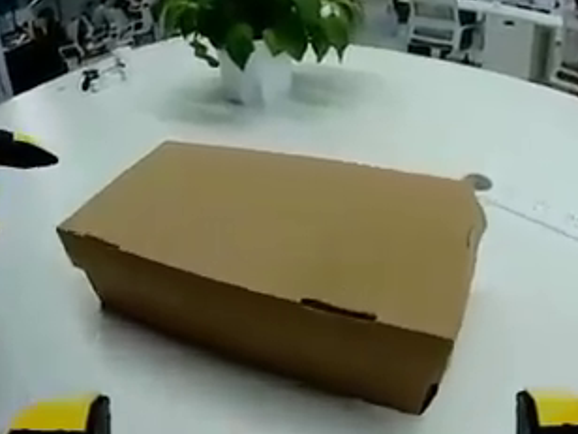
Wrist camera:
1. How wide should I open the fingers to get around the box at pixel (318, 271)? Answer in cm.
16.5 cm
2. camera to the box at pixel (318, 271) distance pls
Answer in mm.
218 mm
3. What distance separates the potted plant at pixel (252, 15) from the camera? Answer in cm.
57.9 cm
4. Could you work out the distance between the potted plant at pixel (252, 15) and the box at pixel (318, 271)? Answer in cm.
52.5 cm
